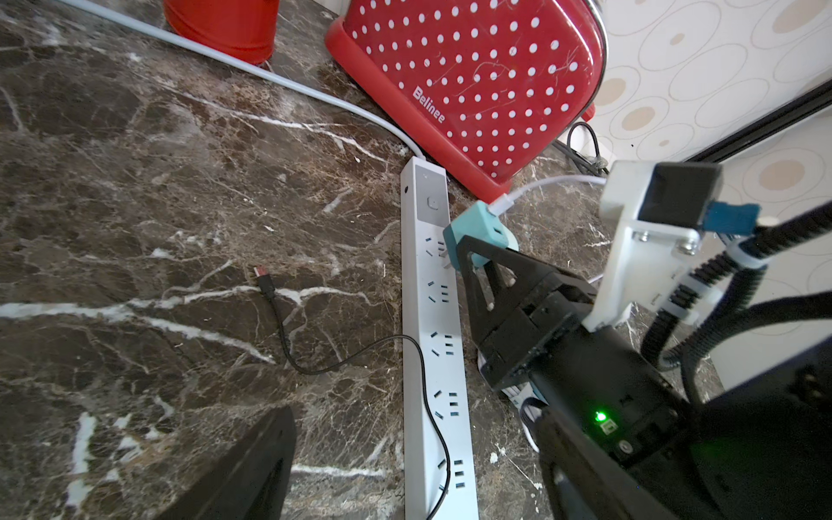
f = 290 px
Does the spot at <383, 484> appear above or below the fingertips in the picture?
Below.
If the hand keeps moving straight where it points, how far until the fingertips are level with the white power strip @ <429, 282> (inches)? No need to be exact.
Around 6 in.
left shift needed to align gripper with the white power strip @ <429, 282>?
Nope.
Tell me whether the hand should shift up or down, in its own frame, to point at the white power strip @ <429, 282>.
Down.
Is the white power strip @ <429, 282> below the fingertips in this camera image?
Nope.
